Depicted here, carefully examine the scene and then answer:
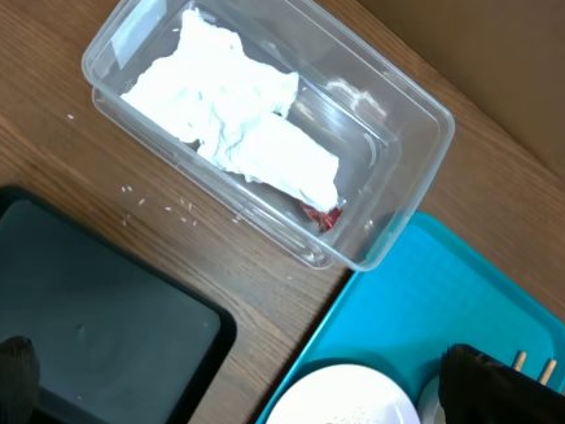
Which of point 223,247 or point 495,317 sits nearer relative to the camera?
point 223,247

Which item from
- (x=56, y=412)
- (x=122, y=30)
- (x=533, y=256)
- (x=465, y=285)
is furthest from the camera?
(x=533, y=256)

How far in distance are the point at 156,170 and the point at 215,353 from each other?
0.20m

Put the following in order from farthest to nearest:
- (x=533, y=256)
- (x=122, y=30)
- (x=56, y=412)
(x=533, y=256) → (x=56, y=412) → (x=122, y=30)

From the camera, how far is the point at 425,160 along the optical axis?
0.44m

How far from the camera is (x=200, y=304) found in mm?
440

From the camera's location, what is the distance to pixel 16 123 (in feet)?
1.32

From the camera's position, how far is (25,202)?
1.304 feet

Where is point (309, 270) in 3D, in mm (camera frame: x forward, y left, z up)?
(483, -29, -66)

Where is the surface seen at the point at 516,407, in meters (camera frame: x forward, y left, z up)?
(0.074, -0.039, -0.033)

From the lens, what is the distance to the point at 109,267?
416mm

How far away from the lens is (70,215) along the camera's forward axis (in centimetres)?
41.1

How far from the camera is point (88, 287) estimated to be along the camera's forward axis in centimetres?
40.8

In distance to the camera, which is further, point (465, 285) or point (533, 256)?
point (533, 256)

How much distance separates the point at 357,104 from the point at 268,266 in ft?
0.68

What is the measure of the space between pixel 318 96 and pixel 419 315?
28.5 centimetres

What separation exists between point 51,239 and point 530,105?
0.56 metres

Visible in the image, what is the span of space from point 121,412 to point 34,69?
1.191 feet

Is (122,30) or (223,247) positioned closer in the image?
(122,30)

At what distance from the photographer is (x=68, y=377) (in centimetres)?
39.5

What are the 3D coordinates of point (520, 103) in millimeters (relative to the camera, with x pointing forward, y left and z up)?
(526, -281, 130)

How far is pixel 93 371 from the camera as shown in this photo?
15.85 inches

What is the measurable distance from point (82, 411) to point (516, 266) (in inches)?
21.22
